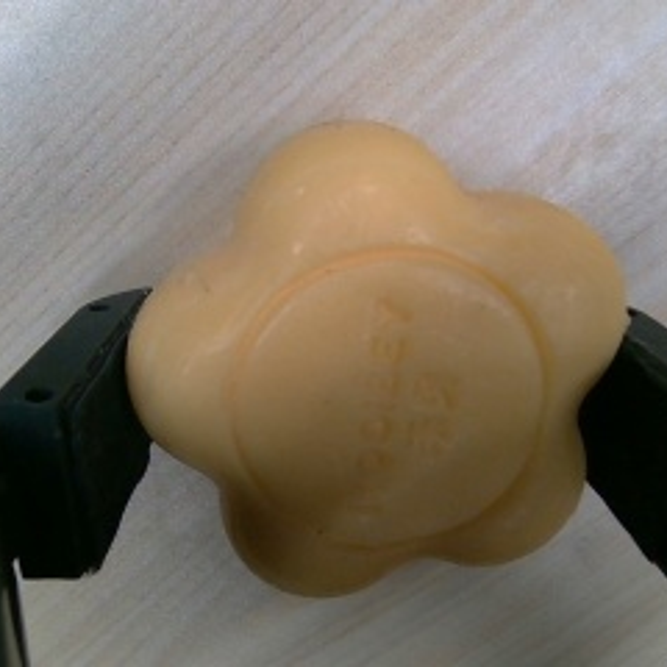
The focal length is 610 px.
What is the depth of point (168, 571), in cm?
12.1
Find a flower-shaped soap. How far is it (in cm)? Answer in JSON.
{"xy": [373, 351], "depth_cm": 7.0}
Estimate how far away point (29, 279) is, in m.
0.103
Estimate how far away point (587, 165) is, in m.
0.101
